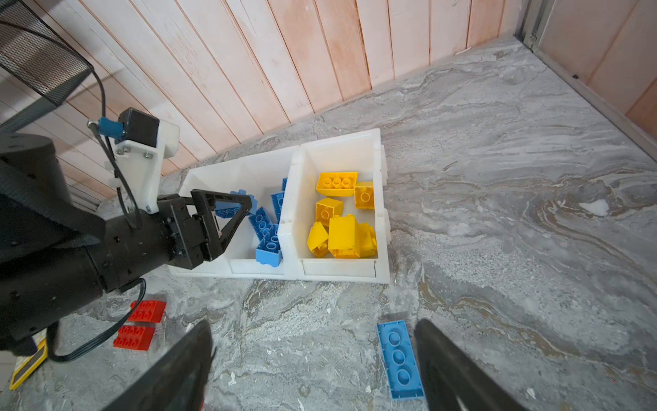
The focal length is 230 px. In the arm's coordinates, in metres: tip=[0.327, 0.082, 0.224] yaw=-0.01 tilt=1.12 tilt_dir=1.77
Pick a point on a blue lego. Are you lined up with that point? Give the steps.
Blue lego: pixel (404, 381)
Spot straight below the gripper: (385, 356)
Error right in the image ≈ 0.015 m
Error up in the image ≈ -0.020 m
Image right, in the arm's axes = (cos(yaw), sin(yaw)) = (cos(-0.01), sin(-0.01)) = (1.000, -0.010)
Image up, in the arm's axes = (-sin(yaw), cos(yaw)) = (0.010, 1.000)
Move = error right × image right + error up × image up = 0.015 × (1.000, -0.010) + (-0.020) × (0.010, 1.000) = (0.015, -0.020) m
New position = tip + move = (0.327, 0.082) + (0.015, -0.020) = (0.342, 0.062) m
Distance to move = √(0.015² + (-0.020)²) = 0.025 m
Lined up (within 0.02 m)? 0.025 ≥ 0.02, so no
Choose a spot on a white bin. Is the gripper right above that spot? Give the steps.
White bin: pixel (354, 151)
Spot straight below the gripper: (385, 356)
Error right in the image ≈ 0.009 m, after correcting for the viewing angle (in raw pixels, the point is left of the landing spot)
Error up in the image ≈ 0.235 m
Image right, in the arm's axes = (cos(yaw), sin(yaw)) = (cos(-0.01), sin(-0.01)) = (1.000, -0.010)
Image up, in the arm's axes = (-sin(yaw), cos(yaw)) = (0.010, 1.000)
Move = error right × image right + error up × image up = 0.009 × (1.000, -0.010) + 0.235 × (0.010, 1.000) = (0.011, 0.235) m
New position = tip + move = (0.327, 0.082) + (0.011, 0.235) = (0.338, 0.317) m
Distance to move = √(0.011² + 0.235²) = 0.235 m
Lined up (within 0.02 m)? 0.235 ≥ 0.02, so no
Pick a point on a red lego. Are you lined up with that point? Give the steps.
Red lego: pixel (149, 311)
Spot straight below the gripper: (385, 356)
Error right in the image ≈ -0.378 m
Error up in the image ≈ 0.071 m
Image right, in the arm's axes = (cos(yaw), sin(yaw)) = (cos(-0.01), sin(-0.01)) = (1.000, -0.010)
Image up, in the arm's axes = (-sin(yaw), cos(yaw)) = (0.010, 1.000)
Move = error right × image right + error up × image up = -0.378 × (1.000, -0.010) + 0.071 × (0.010, 1.000) = (-0.377, 0.075) m
New position = tip + move = (0.327, 0.082) + (-0.377, 0.075) = (-0.050, 0.157) m
Distance to move = √((-0.377)² + 0.075²) = 0.384 m
Lined up (within 0.02 m)? 0.384 ≥ 0.02, so no
